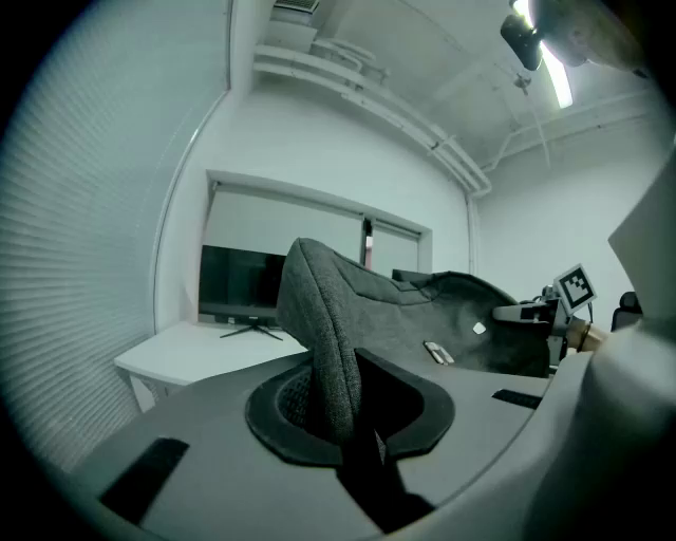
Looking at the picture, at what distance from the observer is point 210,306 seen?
2.294ft

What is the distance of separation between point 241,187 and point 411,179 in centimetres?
170.7

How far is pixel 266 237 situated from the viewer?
3.680 feet

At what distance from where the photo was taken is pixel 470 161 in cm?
155.0

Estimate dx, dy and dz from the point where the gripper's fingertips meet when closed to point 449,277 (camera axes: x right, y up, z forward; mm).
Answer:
(214, 38, 179)

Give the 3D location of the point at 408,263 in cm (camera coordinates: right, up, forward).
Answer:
(77.4, 7.1, 175.0)

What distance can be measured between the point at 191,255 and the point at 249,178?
67.6 centimetres

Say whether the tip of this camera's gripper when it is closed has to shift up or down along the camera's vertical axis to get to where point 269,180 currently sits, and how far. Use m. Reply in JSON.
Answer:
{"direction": "up", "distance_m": 0.701}

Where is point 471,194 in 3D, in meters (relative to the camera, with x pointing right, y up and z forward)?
(2.199, 1.261, 2.096)

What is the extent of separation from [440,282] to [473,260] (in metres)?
2.554

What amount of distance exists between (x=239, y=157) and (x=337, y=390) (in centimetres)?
141.0

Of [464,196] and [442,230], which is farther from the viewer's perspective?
[464,196]

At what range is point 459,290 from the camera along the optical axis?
0.276m

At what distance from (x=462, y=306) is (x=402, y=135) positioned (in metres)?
2.199

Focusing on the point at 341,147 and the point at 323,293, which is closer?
the point at 323,293

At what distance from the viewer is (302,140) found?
1100mm

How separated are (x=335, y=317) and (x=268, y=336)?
880mm

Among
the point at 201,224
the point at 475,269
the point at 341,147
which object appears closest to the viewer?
the point at 201,224

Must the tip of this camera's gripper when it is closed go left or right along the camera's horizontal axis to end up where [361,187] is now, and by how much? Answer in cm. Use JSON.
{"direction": "right", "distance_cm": 17.5}

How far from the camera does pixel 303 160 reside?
43.23 inches

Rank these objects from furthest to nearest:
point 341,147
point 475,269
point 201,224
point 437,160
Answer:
point 475,269 → point 437,160 → point 341,147 → point 201,224

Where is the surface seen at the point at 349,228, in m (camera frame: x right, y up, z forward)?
(0.075, 0.368, 1.399)

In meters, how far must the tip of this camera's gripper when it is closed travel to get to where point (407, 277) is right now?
1.103

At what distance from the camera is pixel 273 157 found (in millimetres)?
1003

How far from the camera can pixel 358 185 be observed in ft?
4.218

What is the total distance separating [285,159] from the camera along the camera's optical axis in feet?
3.417

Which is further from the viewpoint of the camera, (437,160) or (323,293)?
(437,160)
